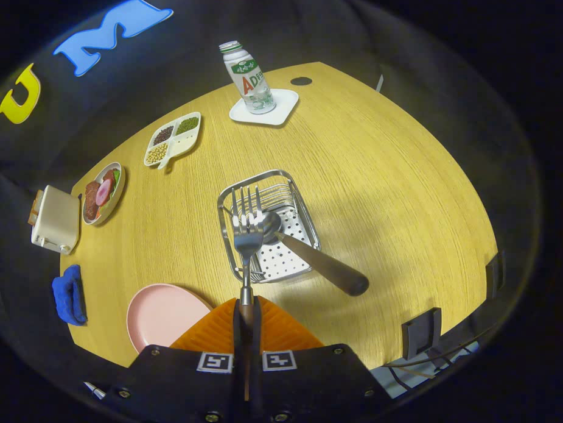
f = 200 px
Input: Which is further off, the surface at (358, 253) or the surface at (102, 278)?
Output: The surface at (102, 278).
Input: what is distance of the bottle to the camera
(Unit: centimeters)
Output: 28.1 cm.
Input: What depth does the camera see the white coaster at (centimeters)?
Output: 36.3 cm.
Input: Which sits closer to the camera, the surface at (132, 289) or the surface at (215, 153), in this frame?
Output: The surface at (132, 289).
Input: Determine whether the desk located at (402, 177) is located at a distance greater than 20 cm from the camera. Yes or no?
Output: Yes.
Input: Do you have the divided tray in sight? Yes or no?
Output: Yes.
